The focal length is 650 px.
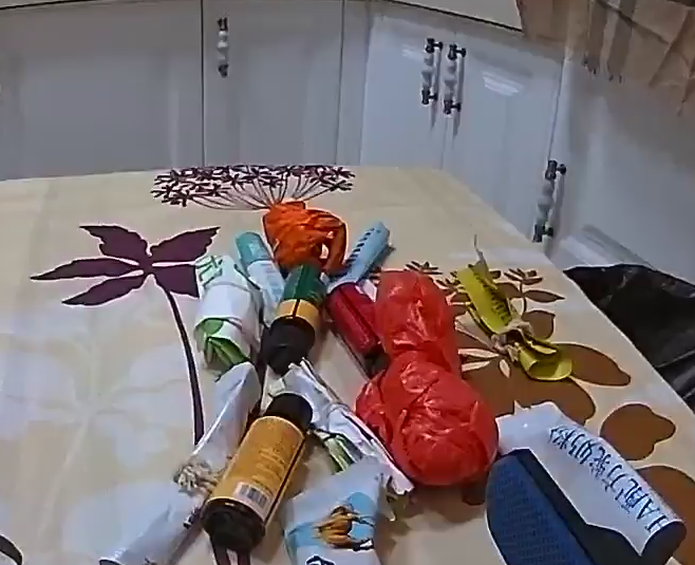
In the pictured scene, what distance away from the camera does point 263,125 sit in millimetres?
1298

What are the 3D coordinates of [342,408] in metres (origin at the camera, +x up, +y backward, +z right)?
(-0.052, -0.266, -0.001)

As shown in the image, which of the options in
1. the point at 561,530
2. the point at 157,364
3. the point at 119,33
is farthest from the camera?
the point at 119,33

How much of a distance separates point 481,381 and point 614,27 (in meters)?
0.526

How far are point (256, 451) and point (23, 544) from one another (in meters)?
0.093

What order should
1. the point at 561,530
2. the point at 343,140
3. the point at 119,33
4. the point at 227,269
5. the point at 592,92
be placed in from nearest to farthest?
the point at 561,530 < the point at 227,269 < the point at 592,92 < the point at 119,33 < the point at 343,140

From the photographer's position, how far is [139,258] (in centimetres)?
39.9

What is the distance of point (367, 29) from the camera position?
50.38 inches

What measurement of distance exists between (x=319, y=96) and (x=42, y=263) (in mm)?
1023

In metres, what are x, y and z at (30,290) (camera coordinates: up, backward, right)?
(-0.005, -0.349, -0.185)

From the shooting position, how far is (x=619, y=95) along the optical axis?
2.409 ft

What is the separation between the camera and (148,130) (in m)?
1.202

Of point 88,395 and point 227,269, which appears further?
point 227,269

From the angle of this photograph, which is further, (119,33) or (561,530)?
(119,33)

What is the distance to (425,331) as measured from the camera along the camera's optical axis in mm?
258

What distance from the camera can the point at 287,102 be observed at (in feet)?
4.264

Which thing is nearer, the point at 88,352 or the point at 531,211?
the point at 88,352

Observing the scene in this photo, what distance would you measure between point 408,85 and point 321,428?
1.026 meters

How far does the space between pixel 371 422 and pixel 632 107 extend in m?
0.633

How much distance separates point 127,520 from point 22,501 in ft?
0.140

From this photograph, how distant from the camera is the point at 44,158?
113.4 cm

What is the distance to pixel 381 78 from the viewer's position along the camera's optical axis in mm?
1278

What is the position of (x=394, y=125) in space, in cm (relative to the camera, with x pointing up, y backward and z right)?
(31.1, -126.7, 9.9)
